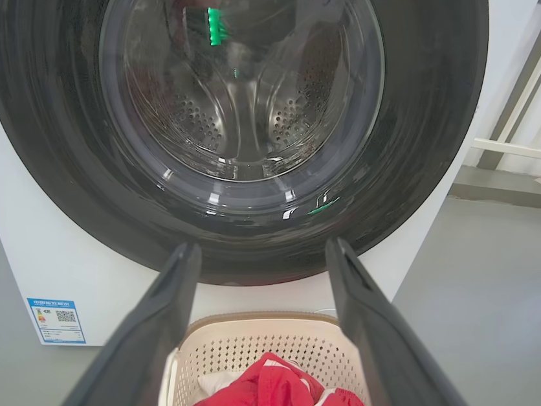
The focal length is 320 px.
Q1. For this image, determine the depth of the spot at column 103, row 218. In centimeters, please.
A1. ~34 cm.

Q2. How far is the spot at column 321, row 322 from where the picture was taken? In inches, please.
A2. ~20 in.

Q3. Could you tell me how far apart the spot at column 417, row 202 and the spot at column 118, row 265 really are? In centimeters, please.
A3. ~39 cm.

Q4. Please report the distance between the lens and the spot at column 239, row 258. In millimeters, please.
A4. ~395 mm.

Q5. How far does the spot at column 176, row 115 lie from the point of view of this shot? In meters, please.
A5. ~0.36 m.

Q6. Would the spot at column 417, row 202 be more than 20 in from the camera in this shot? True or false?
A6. False.

